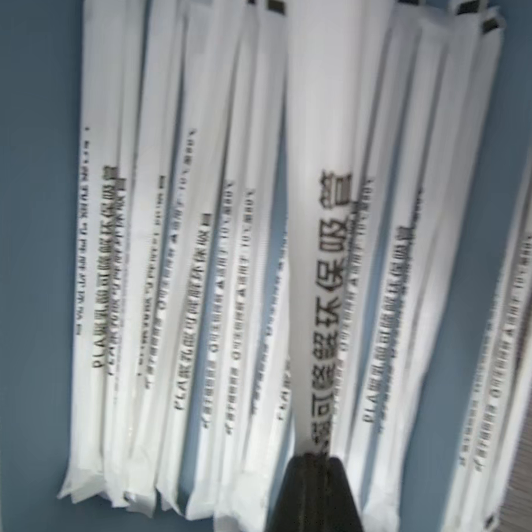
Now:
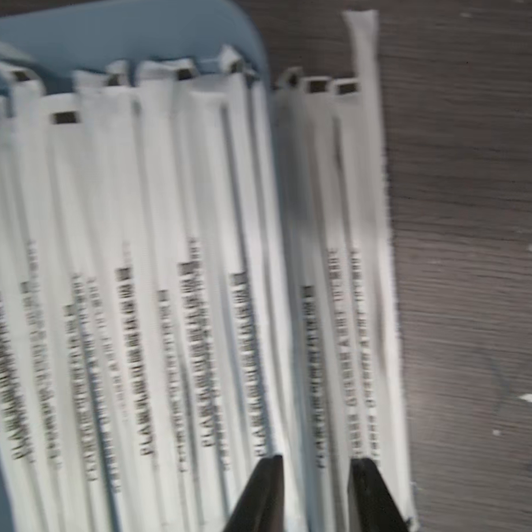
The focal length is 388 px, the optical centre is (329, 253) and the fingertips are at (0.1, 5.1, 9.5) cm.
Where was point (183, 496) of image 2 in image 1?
[271, 446]
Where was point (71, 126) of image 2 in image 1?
[278, 16]
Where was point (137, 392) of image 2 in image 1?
[261, 325]
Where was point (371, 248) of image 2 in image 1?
out of view
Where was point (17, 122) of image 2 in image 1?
out of view
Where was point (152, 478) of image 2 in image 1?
[247, 420]
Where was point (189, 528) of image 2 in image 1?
[267, 482]
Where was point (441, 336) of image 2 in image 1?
out of view
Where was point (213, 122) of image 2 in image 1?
[431, 60]
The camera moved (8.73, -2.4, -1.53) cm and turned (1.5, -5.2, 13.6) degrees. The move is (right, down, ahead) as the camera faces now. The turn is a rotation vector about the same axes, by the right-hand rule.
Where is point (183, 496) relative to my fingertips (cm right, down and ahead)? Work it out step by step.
Match in image 1: (271, 446)
Lens distortion: small
Corrected for the turn = (271, 446) rotated by (-1.5, 5.2, -13.6) degrees = (354, 462)
Disparity in x = 354 - 183 = 171 px
Pixels from centre = 354 - 329 = 25 px
Depth = (focal length · move right - pixels from centre · move ahead) / disparity = (388 · 8.73 - 25 · (-1.53)) / 171 = (3387.24 - (-38.25)) / 171 = 3425.49 / 171 = 20.0 cm
Right of the camera ≈ -7.6 cm
Down from the camera ≈ 11.6 cm
From the fingertips = (right, down, depth) - fingertips = (-7.6, 11.6, 20.0) - (0.1, 5.1, 9.5) = (-7.7, 6.5, 10.5) cm
Between the fingers? no
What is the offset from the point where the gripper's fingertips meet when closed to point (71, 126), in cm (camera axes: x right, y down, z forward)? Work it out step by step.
Match in image 1: (278, 16)
Lens distortion: small
Corrected for the turn = (278, 16) rotated by (-1.5, 5.2, -13.6) degrees = (262, 47)
Disparity in x = 262 - 71 = 191 px
Pixels from centre = 262 - 329 = -67 px
Depth = (focal length · move right - pixels from centre · move ahead) / disparity = (388 · 8.73 - (-67) · (-1.53)) / 191 = (3387.24 - 102.51) / 191 = 3284.73 / 191 = 17.2 cm
Right of the camera ≈ -11.4 cm
Down from the camera ≈ -5.3 cm
From the fingertips = (right, down, depth) - fingertips = (-11.4, -5.3, 17.2) - (0.1, 5.1, 9.5) = (-11.5, -10.4, 7.7) cm
Between the fingers? no
